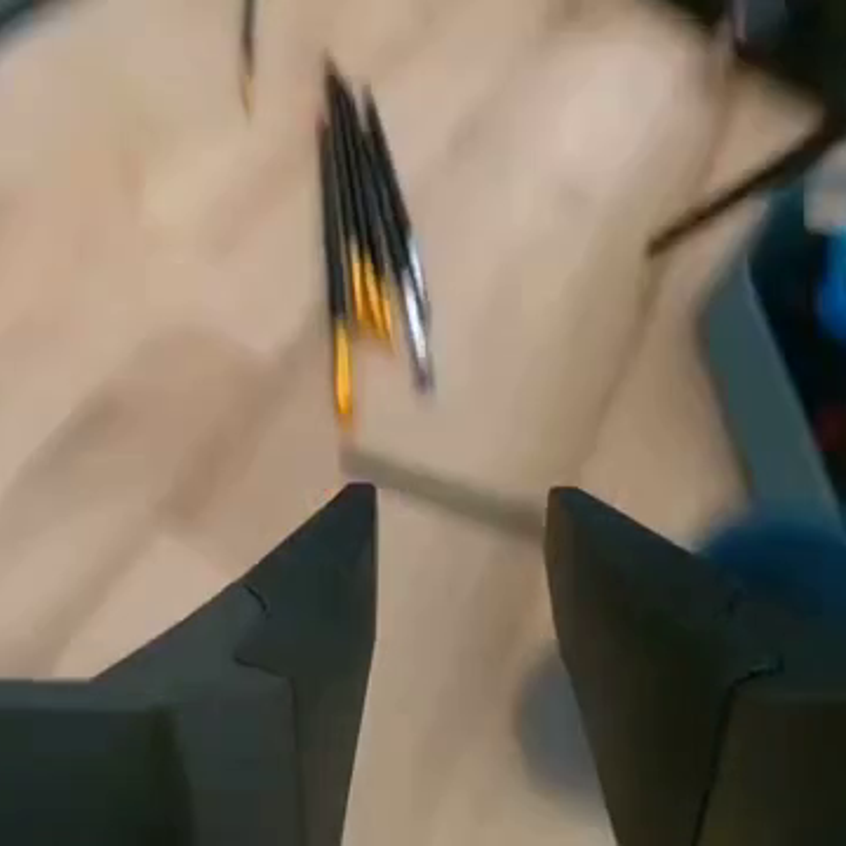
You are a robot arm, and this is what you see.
How much more forward travel do the fingers need to be level with the thin dark paintbrush at pixel (332,238)? A rough figure will do.
259 mm
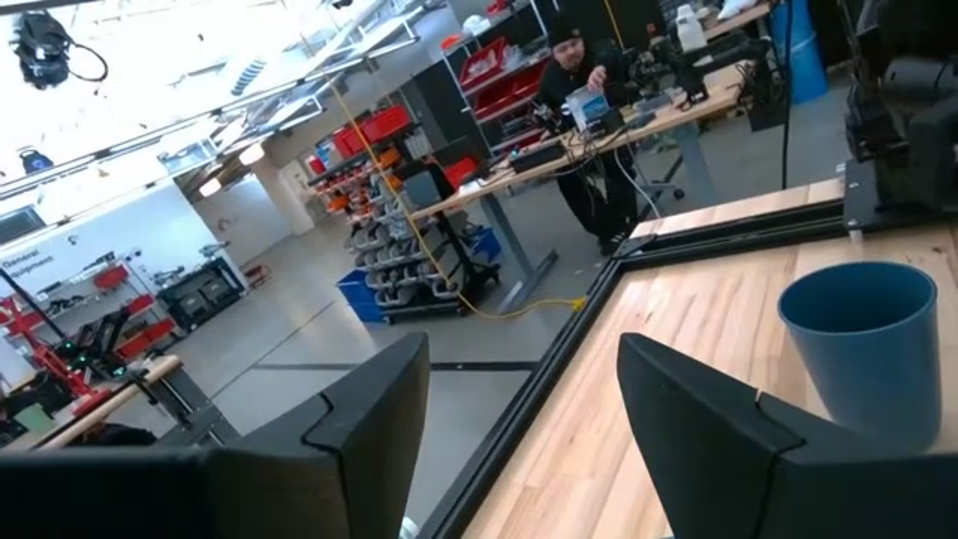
How much more forward travel do the fingers need to be level with the dark cup? A rough figure will do.
236 mm
